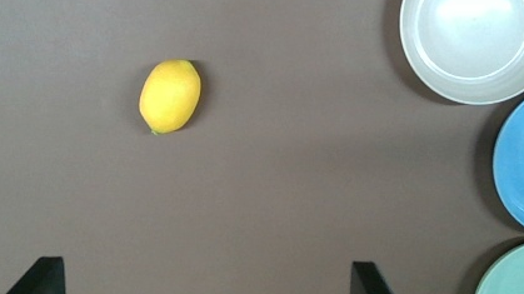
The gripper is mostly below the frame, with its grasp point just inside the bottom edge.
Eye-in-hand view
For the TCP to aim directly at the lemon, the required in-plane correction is 6 cm to the left and 4 cm up.
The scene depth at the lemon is 53 cm.
